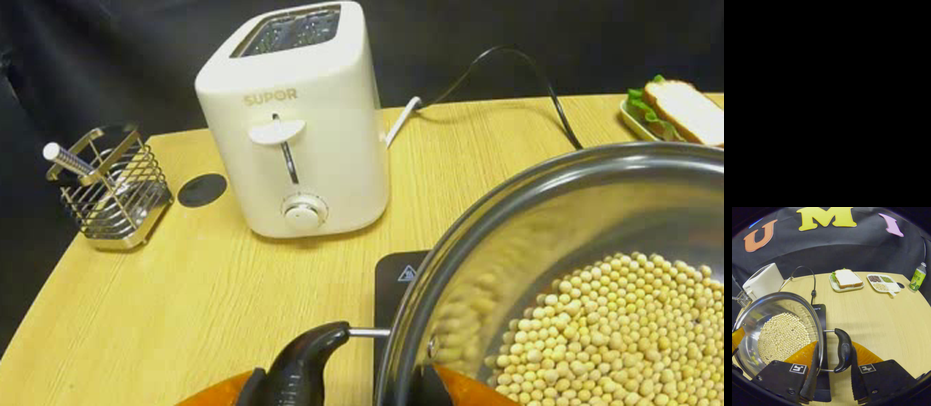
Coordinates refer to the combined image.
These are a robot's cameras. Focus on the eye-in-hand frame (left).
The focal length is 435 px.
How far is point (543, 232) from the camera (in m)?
0.185
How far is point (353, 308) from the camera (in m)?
0.282
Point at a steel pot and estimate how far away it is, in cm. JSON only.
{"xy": [717, 199], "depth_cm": 17.5}
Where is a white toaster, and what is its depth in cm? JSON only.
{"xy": [300, 118], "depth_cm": 26.8}
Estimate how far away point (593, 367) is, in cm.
16.1
